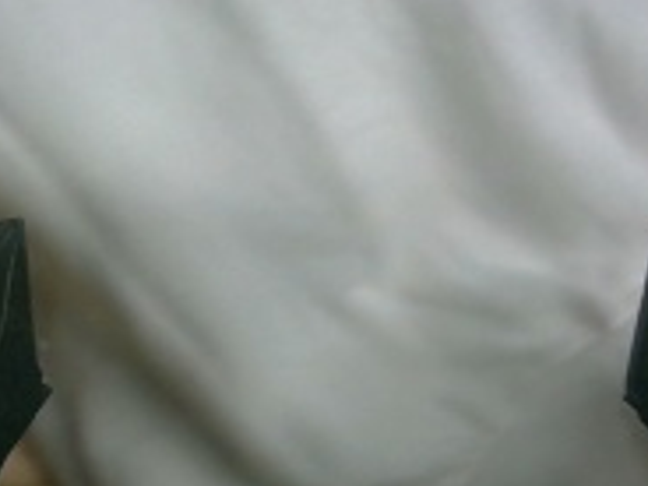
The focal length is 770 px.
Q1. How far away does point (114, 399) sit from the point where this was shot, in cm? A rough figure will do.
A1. roughly 10 cm

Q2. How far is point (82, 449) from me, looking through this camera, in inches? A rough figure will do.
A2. roughly 4 in

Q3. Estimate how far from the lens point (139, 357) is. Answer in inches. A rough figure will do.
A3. roughly 4 in

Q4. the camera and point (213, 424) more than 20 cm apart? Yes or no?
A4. no

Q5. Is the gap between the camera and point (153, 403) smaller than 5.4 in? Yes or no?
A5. yes

